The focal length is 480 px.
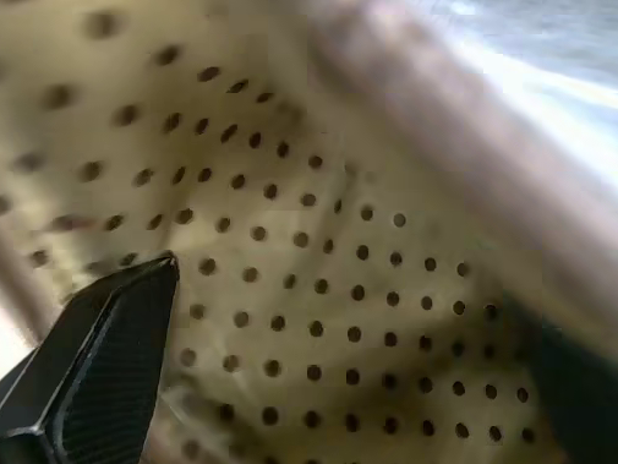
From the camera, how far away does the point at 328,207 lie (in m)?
0.102

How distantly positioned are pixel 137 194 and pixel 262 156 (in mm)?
27

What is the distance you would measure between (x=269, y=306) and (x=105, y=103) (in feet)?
0.164

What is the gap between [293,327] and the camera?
0.098 meters

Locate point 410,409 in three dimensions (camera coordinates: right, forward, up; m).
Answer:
(0.020, 0.095, -0.035)

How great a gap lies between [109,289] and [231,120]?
38 millimetres

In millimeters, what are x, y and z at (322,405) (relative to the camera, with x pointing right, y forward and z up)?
(3, 95, -34)

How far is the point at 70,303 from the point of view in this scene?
0.243 feet

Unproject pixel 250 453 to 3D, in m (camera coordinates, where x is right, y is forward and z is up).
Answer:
(-0.011, 0.093, -0.043)

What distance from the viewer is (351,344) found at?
0.320 feet

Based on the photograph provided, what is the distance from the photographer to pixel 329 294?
0.326 ft

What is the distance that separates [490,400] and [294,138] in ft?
0.213

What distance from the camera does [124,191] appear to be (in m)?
0.083

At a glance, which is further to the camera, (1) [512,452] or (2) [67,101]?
(1) [512,452]

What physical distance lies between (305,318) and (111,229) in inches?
1.61

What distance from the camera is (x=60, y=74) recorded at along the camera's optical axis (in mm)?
63

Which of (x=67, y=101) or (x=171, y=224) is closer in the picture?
(x=67, y=101)

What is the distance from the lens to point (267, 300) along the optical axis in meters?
0.099

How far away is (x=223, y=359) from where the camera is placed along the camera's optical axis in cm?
9.7

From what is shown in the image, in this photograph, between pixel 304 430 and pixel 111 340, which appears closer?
pixel 111 340

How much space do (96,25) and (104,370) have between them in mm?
46
